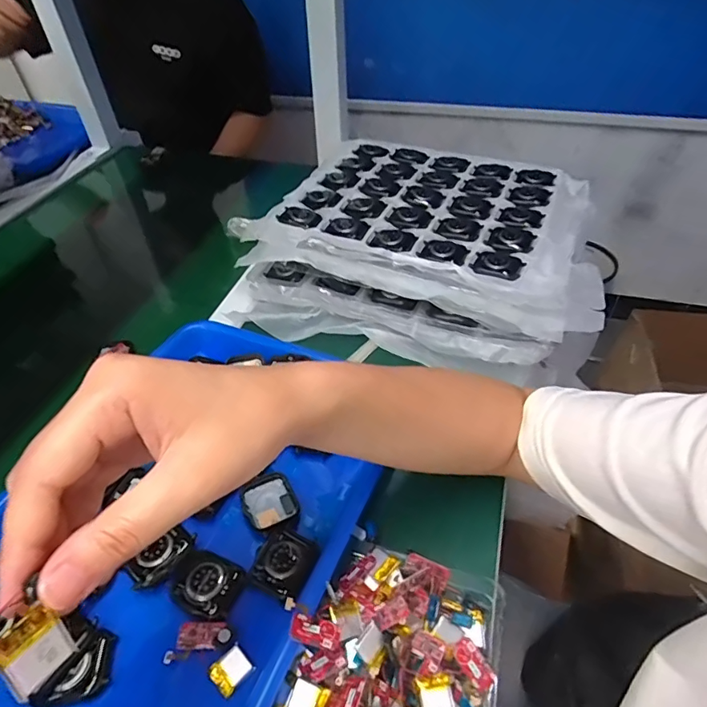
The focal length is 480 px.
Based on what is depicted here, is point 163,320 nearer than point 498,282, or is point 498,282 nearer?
point 498,282

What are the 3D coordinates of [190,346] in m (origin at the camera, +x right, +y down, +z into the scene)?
(-0.158, -0.007, 0.465)

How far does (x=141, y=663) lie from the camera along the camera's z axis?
0.285 metres

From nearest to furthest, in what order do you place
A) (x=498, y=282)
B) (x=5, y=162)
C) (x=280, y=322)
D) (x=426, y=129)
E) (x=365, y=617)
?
(x=365, y=617) < (x=498, y=282) < (x=280, y=322) < (x=5, y=162) < (x=426, y=129)

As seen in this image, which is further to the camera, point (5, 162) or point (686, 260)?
point (686, 260)

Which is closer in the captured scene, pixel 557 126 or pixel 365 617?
pixel 365 617

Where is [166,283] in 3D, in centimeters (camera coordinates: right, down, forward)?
(-38.2, -14.3, 97.7)

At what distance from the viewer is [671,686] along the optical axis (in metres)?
0.256

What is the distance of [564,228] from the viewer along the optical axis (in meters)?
0.493

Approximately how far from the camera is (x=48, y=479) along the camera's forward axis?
15.7 cm

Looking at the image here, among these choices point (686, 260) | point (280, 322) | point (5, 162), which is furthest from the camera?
point (686, 260)

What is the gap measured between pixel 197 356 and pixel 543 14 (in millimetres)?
459

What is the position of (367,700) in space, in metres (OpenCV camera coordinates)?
(0.008, 0.188, 0.259)

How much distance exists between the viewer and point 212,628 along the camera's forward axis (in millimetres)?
292

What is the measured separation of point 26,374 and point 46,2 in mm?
575

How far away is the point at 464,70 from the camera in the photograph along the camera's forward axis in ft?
2.694

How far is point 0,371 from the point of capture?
0.800 meters

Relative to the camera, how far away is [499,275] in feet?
1.414

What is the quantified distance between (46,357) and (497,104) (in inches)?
36.85

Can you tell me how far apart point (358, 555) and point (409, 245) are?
29.2 centimetres

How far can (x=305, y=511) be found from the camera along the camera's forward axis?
352 millimetres

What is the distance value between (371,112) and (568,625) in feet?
3.155

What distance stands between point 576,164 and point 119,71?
92.9 cm
